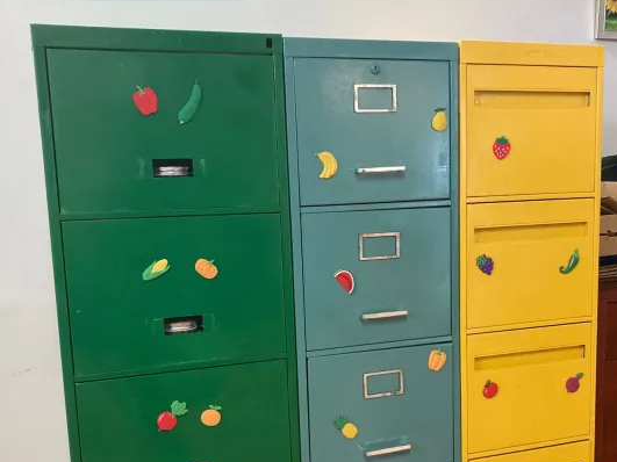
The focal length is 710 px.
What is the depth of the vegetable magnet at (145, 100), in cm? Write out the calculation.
Edges: (145, 87), (145, 116)
Actual size: about 6.0 cm
Size in pixels = 116 - 87 = 29 px
Depth = focal length * actual size / size in pixels = 710 * 6.0 / 29 = 146.9 cm
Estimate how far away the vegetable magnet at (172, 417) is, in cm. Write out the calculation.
Edges: (158, 429), (185, 402)
Actual size: about 8.4 cm
Size in pixels = sqrt((185 - 158)^2 + (429 - 402)^2) = 38 px
Depth = focal length * actual size / size in pixels = 710 * 8.4 / 38 = 156.9 cm
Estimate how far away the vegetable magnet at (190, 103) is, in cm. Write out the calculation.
Edges: (201, 86), (180, 125)
Actual size: about 9.1 cm
Size in pixels = sqrt((201 - 180)^2 + (125 - 86)^2) = 44 px
Depth = focal length * actual size / size in pixels = 710 * 9.1 / 44 = 146.8 cm
